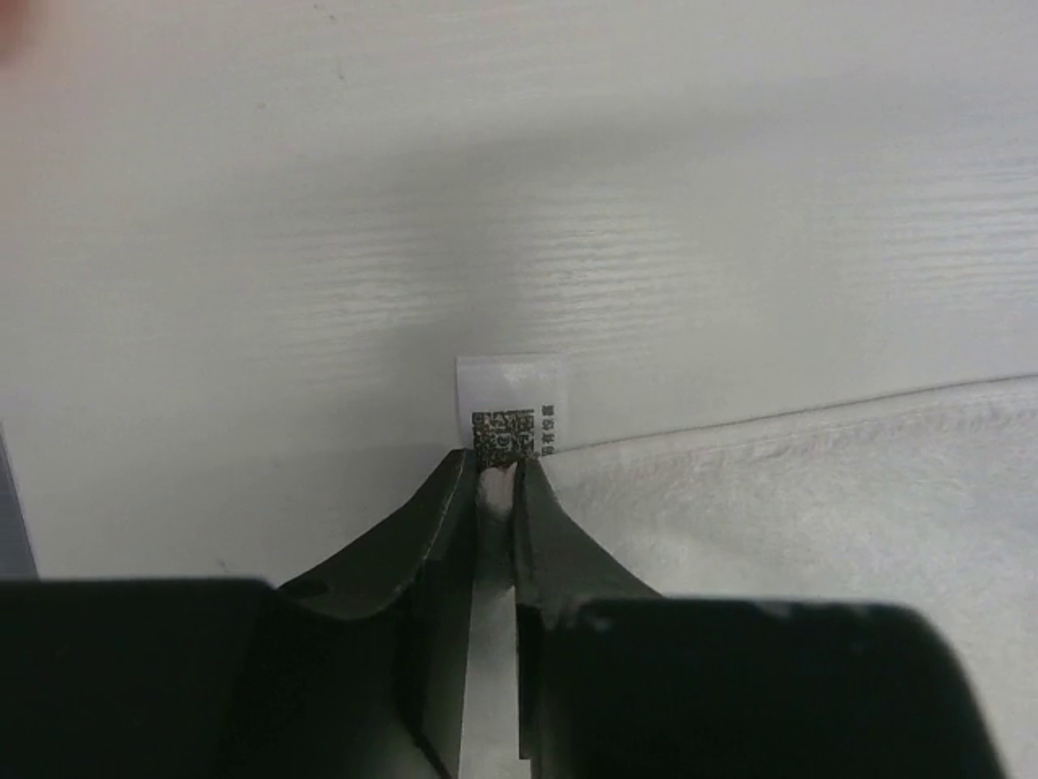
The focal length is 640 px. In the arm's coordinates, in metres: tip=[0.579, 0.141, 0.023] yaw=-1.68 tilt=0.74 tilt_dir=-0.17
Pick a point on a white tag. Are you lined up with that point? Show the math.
White tag: pixel (510, 396)
Going straight down, the gripper lands at: (494, 465)
Offset right in the image: about 0.004 m
Offset up in the image: about 0.017 m
Image right, in the arm's axes = (cos(yaw), sin(yaw)) = (cos(-1.68), sin(-1.68)) = (-0.109, -0.994)
Image up, in the arm's axes = (-sin(yaw), cos(yaw)) = (0.994, -0.109)
Move = offset right * image right + offset up * image up = 0.004 * (-0.109, -0.994) + 0.017 * (0.994, -0.109) = (0.016, -0.006) m
Target = tip + move = (0.579, 0.141) + (0.016, -0.006) = (0.595, 0.135) m
Length of the move = sqrt(0.016^2 + (-0.006)^2) = 0.017 m
Lined up (within 0.02 m)? 0.017 < 0.02, so yes
